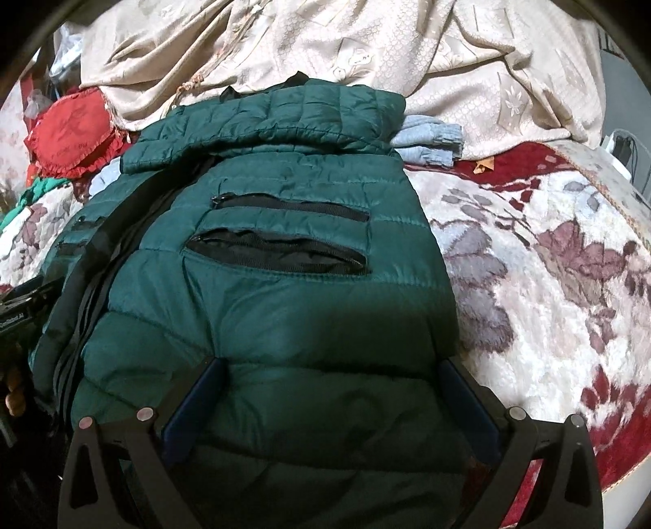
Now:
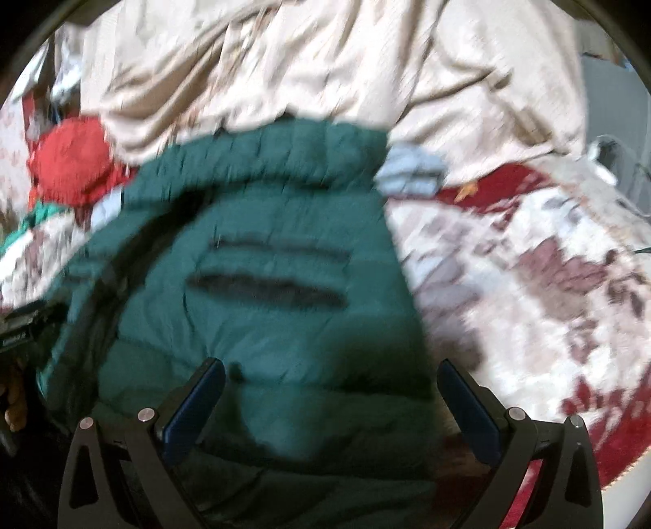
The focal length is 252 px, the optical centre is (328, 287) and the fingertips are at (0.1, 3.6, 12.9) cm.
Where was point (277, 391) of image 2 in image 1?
[290, 373]
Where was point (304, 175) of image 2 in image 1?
[317, 134]
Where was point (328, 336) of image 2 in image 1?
[349, 307]
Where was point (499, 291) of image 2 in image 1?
[522, 269]
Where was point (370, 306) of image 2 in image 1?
[395, 271]
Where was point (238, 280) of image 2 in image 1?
[243, 242]
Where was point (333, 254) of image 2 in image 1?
[351, 214]
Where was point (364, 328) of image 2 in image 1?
[390, 297]
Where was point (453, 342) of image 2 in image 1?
[480, 318]
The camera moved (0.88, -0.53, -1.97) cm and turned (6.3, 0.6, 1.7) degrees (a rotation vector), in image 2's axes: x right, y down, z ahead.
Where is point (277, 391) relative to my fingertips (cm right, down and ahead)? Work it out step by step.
Same point in image 1: (290, 373)
Lens distortion: too large to triangulate
Estimated depth ~ 11.5 cm
Right of the camera ~ -2.5 cm
Down from the camera ~ 5.1 cm
Offset = (right, down, depth) - fingertips = (-2.5, 5.1, 11.5) - (0.1, 3.6, 12.9) = (-2.6, 1.5, -1.4) cm
Between the fingers? maybe
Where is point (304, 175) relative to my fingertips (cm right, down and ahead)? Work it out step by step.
Same point in image 1: (317, 134)
Lens distortion: too large to triangulate
Estimated depth ~ 27.9 cm
Right of the camera ~ -2.9 cm
Down from the camera ~ -13.5 cm
Offset = (right, down, depth) - fingertips = (-2.9, -13.5, 27.9) - (0.1, 3.6, 12.9) = (-3.0, -17.1, 15.0) cm
Between the fingers? no
